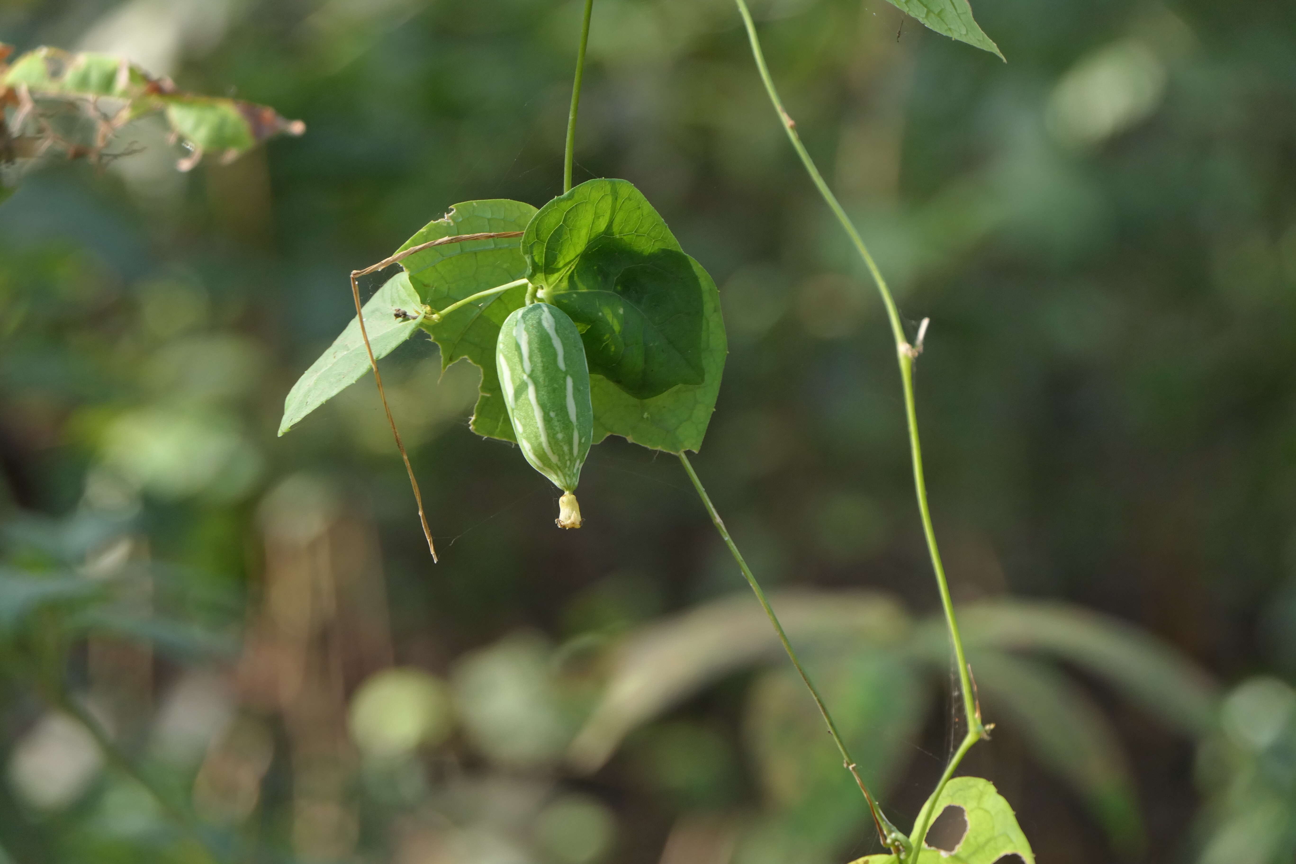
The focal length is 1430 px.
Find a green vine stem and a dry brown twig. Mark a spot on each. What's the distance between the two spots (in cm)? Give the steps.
Green vine stem: pixel (796, 662), depth ≈ 28.8 cm
Dry brown twig: pixel (375, 363), depth ≈ 26.7 cm
Difference in the image plane ≈ 10.1 cm
Depth difference = 28.8 - 26.7 = 2.1 cm
Distance = √(difference in the image plane² + depth difference²) = √(10.1² + 2.1²) = 10.3 cm
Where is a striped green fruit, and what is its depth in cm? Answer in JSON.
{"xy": [547, 397], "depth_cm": 27.1}
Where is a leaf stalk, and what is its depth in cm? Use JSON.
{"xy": [476, 298], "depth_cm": 29.8}
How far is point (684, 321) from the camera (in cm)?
30.1
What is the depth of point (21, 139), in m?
0.352
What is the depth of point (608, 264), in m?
0.299
